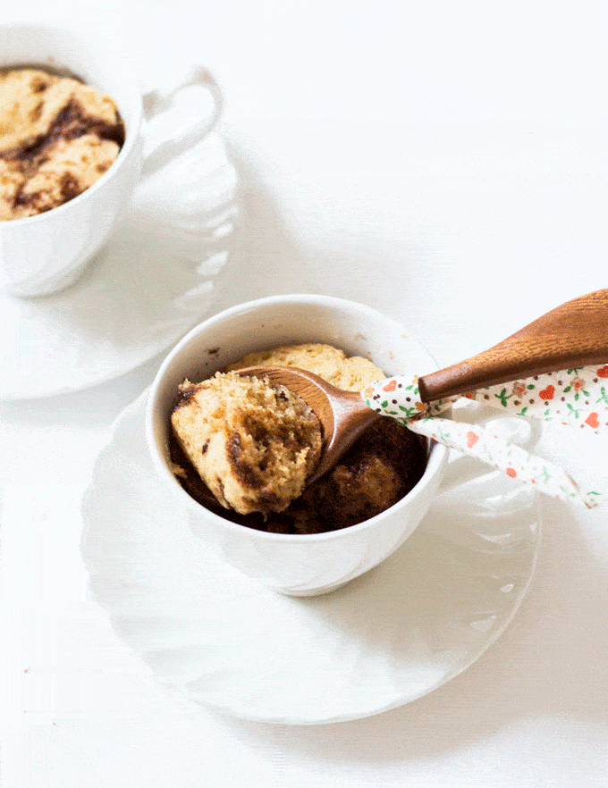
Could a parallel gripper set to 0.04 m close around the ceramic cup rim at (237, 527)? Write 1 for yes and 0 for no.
0
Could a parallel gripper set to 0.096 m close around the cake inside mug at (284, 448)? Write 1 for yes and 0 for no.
1
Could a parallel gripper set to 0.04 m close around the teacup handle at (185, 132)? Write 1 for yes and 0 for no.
1
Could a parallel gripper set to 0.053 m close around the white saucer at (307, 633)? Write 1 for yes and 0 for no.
0
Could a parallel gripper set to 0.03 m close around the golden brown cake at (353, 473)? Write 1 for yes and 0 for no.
0
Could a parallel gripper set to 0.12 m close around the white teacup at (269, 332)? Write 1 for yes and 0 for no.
1
